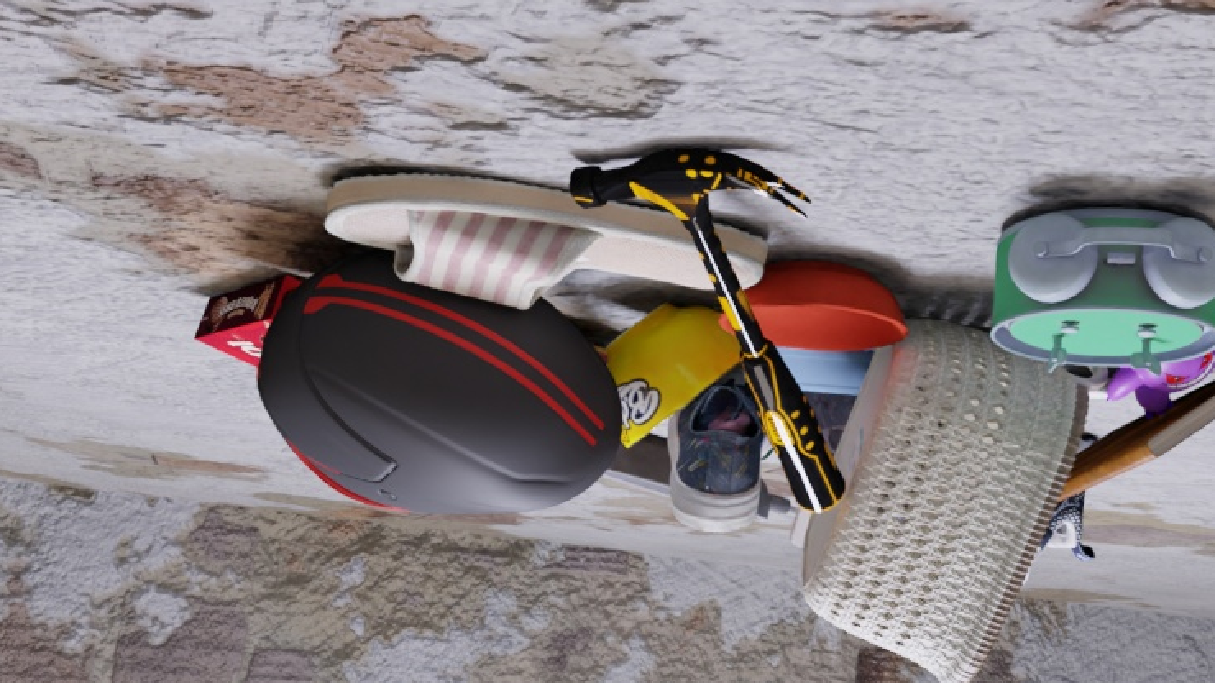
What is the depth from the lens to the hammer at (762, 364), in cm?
88.0
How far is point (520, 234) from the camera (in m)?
0.868
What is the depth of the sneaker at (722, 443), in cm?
116.0
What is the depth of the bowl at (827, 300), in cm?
97.6
